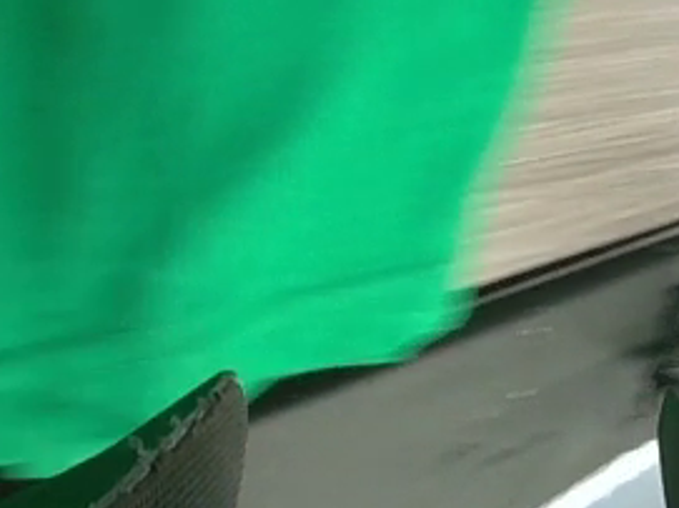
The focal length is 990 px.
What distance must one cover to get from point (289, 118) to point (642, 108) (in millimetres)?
144

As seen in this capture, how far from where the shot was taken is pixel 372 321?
9.72 inches

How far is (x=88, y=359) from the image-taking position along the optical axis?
19.3 centimetres

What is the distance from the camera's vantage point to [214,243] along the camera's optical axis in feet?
0.663

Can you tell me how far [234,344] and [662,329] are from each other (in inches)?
9.05

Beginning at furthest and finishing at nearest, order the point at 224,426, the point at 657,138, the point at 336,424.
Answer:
1. the point at 657,138
2. the point at 336,424
3. the point at 224,426

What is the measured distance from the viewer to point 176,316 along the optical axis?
8.05 inches

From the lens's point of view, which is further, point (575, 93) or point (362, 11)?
point (575, 93)

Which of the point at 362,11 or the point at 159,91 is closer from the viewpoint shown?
the point at 159,91

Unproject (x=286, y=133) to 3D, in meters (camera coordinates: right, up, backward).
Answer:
(-0.010, 0.024, -0.203)

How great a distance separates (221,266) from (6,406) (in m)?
0.048

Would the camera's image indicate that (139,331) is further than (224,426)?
Yes

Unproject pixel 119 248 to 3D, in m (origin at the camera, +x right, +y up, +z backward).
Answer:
(-0.040, 0.001, -0.188)

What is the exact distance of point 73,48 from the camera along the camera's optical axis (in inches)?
6.53

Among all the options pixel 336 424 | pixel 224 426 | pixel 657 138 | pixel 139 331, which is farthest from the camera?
pixel 657 138

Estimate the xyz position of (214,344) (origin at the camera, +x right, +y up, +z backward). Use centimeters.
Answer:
(-2.6, -1.9, -21.4)

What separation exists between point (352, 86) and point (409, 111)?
0.066ft

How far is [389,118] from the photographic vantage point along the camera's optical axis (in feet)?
0.729

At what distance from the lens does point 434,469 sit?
0.317m

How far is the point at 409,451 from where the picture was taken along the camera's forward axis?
30.0 centimetres

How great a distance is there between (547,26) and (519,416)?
0.486 ft

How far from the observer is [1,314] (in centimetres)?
17.9

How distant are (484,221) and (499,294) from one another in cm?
3.5
